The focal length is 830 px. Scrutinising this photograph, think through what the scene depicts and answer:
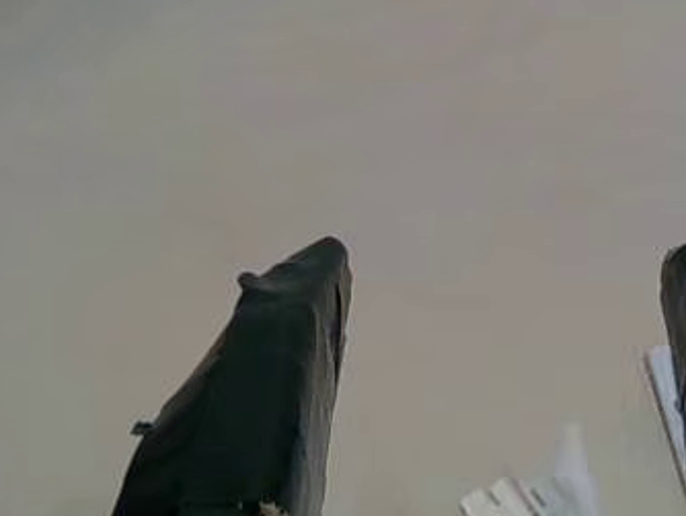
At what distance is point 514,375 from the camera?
430mm

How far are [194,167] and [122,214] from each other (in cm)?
5.9

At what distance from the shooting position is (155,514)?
6.6cm

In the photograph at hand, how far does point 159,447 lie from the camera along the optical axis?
0.236 ft

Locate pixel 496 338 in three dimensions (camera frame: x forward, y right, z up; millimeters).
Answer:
(450, 82, -43)

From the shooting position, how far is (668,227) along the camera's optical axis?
483mm

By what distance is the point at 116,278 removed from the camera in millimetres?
535

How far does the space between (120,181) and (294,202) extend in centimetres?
13.1

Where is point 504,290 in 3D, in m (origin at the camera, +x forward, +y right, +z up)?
(0.472, 0.091, -0.018)

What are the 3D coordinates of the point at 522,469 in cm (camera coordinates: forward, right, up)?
(39.5, 8.3, -9.7)

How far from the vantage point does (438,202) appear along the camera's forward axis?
533mm

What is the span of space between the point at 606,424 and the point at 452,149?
23.1 centimetres

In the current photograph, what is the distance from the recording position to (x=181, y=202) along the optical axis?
0.574 metres

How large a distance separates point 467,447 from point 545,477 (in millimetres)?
40

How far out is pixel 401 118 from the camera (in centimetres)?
59.9

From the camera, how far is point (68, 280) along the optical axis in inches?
21.31
